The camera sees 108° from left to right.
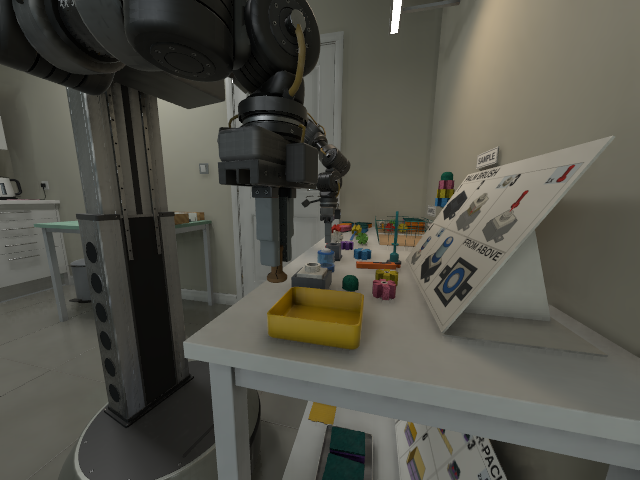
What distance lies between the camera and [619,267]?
32.9cm

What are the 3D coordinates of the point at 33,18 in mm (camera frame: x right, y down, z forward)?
(-259, -201, 212)

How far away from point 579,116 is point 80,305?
3171mm

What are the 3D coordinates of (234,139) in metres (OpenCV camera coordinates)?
(-0.073, -0.086, 0.199)

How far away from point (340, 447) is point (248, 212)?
64.65 inches

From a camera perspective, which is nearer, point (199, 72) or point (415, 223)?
point (199, 72)

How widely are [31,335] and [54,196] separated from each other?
1543mm

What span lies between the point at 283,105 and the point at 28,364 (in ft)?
7.100

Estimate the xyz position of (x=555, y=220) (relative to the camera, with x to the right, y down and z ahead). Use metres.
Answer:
(0.454, -0.038, 0.450)

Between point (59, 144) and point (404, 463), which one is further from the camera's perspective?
point (59, 144)

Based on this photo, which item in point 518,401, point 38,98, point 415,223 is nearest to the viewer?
point 518,401

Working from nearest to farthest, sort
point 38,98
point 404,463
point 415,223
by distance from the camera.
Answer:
point 404,463, point 415,223, point 38,98

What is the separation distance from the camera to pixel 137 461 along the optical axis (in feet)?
2.056

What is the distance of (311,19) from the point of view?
21.5 cm

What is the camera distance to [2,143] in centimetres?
219.0

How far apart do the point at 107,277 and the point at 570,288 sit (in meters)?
1.056

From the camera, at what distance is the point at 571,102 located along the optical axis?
42.7 centimetres

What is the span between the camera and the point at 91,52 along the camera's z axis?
23.7cm

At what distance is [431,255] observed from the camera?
552 millimetres

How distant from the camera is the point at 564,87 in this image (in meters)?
0.445

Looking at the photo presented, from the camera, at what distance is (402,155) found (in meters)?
1.601

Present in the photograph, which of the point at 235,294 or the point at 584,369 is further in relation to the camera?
the point at 235,294

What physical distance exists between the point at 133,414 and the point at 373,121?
6.170ft
